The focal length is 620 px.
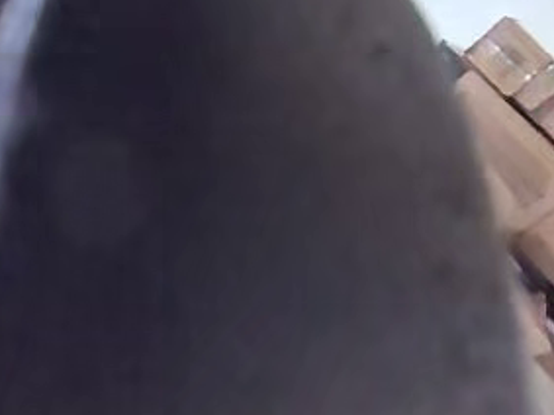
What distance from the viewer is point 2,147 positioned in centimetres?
5.7

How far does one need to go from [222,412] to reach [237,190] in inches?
0.89

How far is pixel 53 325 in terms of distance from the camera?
0.06 metres

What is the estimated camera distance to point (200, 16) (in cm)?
6.4

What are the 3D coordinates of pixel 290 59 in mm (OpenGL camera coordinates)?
(2, 16, -69)

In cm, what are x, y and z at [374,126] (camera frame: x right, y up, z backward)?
(1.1, 0.9, -7.3)

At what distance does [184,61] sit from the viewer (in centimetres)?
6.3

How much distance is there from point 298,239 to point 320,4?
2.6cm

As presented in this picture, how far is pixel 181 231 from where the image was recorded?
0.207 ft

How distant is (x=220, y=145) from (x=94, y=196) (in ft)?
0.05

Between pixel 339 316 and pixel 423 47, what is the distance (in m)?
0.03

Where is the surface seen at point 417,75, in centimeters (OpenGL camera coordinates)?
(1.6, 1.5, -7.6)

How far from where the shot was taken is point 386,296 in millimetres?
72

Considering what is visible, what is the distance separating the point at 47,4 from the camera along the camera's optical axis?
0.06m

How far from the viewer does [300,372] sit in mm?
67

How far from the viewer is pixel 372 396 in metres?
0.07

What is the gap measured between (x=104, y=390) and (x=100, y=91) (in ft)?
0.10
